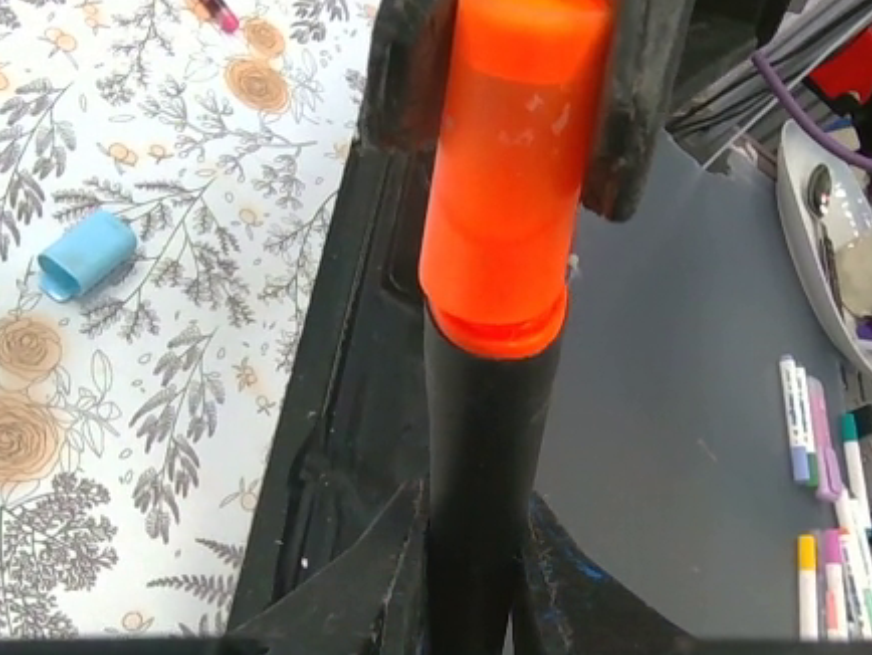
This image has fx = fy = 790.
versus the orange cap at (533,31), the light blue cap at (97,246) in camera depth: farther
direction to move the light blue cap at (97,246) to reach the orange cap at (533,31), left or right: right
